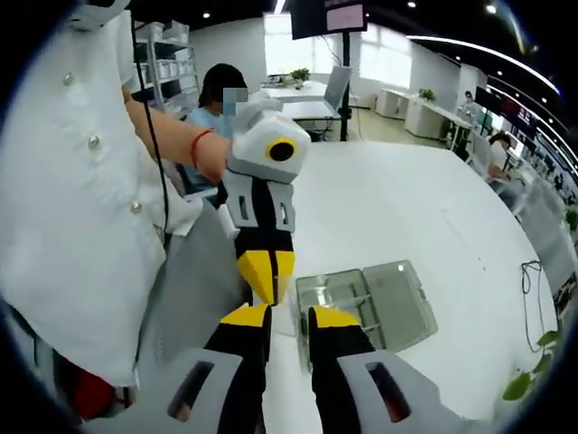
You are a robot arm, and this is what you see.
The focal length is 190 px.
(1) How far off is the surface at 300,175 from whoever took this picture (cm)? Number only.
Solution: 59.4
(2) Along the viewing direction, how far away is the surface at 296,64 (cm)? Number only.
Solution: 342.2
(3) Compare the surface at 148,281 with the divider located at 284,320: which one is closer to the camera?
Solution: surface at 148,281
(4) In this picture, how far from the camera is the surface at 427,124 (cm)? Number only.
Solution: 269.1
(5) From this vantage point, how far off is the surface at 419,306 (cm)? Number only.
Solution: 26.5
